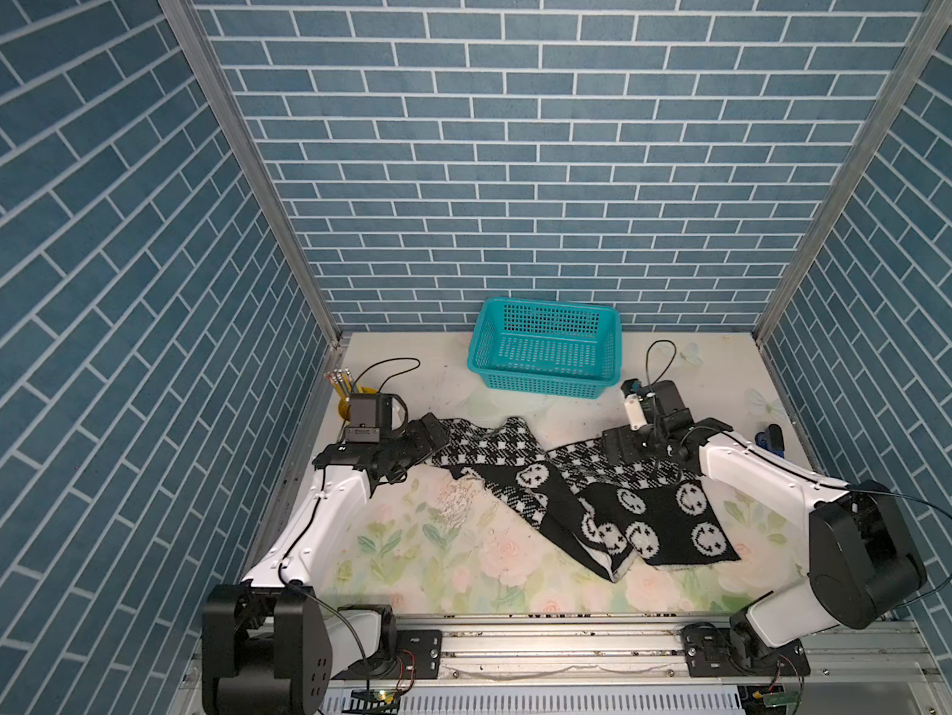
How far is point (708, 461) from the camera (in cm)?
61.5
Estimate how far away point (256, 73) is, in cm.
78.6
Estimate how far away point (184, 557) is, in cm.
73.0
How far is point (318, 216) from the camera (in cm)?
99.4
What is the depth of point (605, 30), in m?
0.738
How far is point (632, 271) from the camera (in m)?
1.114
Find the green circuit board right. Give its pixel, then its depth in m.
(793, 696), 0.706 m
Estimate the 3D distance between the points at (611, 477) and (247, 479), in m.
0.741
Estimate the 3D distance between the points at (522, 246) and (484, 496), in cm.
57.3
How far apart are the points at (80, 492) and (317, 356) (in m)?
0.664
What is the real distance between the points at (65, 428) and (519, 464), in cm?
66.9
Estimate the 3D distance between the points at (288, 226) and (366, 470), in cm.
69.7
